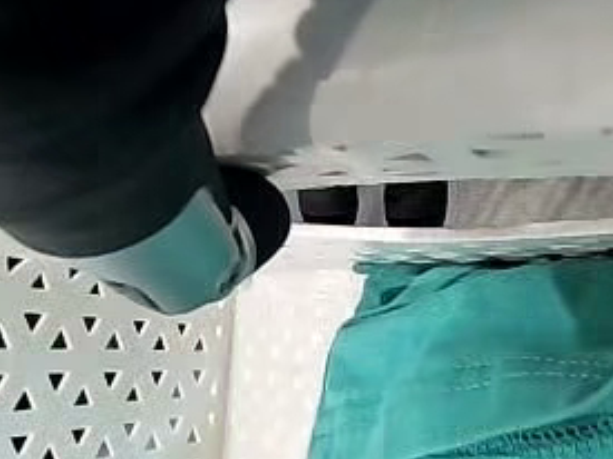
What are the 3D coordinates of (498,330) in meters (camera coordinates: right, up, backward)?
(0.042, -0.022, -0.153)

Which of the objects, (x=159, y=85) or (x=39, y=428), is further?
(x=39, y=428)

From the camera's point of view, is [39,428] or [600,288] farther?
[39,428]

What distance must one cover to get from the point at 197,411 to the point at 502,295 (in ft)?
0.473

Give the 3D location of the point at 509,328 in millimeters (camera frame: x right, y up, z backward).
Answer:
(44, -22, -151)

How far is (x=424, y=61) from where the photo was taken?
87mm

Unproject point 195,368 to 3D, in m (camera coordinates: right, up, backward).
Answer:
(-0.040, -0.050, -0.257)

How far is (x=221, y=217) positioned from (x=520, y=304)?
8.4 cm

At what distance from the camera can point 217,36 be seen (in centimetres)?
6.5

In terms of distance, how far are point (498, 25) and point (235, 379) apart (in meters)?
0.211

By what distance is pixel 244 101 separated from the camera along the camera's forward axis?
3.97 inches

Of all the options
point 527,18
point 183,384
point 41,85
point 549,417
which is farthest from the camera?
point 183,384

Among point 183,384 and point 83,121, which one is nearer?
point 83,121

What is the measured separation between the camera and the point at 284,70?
0.319 ft

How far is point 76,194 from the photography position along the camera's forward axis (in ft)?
0.226

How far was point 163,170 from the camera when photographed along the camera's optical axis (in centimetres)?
7.3

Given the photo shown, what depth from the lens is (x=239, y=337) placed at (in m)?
0.269

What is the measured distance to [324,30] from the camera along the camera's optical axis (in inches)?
3.68

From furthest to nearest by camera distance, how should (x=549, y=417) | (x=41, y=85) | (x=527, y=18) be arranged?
1. (x=549, y=417)
2. (x=527, y=18)
3. (x=41, y=85)

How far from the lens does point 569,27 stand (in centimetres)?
7.8

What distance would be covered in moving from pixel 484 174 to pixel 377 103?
0.020 meters

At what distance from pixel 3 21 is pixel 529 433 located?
12.4cm

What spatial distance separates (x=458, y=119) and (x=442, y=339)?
0.084 meters
